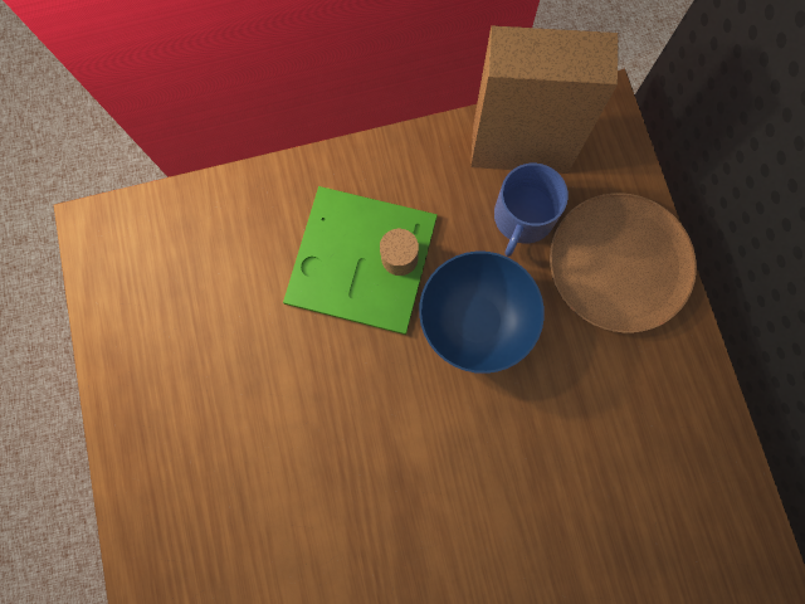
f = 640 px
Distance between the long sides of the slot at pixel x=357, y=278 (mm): 13 mm
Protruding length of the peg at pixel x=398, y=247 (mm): 51 mm
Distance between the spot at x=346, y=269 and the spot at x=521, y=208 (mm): 263 mm
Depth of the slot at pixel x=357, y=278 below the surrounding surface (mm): 4 mm
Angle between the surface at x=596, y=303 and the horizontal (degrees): 0 degrees
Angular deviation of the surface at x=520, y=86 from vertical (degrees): 0 degrees
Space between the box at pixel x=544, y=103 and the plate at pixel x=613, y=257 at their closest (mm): 51 mm
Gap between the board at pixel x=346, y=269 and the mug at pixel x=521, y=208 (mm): 81 mm
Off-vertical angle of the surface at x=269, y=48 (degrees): 0 degrees
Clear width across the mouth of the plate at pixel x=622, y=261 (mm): 194 mm
